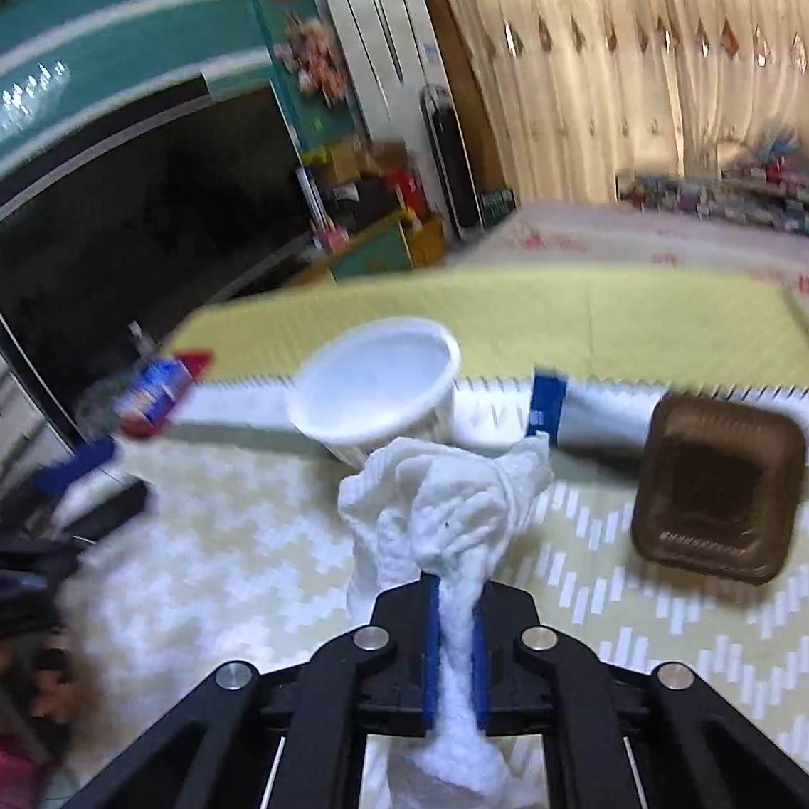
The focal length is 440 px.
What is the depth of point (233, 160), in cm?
141.0
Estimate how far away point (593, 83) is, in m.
1.768
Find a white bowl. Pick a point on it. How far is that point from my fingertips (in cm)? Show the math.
Where the fingertips would meet: pixel (455, 567), depth ≈ 12.9 cm
White bowl: pixel (383, 383), depth ≈ 25.2 cm
Forward = object depth − fingertip depth = 25.2 − 12.9 = 12.3 cm
Right of the fingertips ≈ -4.1 cm
Down from the fingertips ≈ -7.4 cm
Straight-line distance = √(forward² + right² + down²) = √(12.3² + (-4.1)² + (-7.4)²) = 14.9 cm
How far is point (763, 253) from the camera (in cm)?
136.8
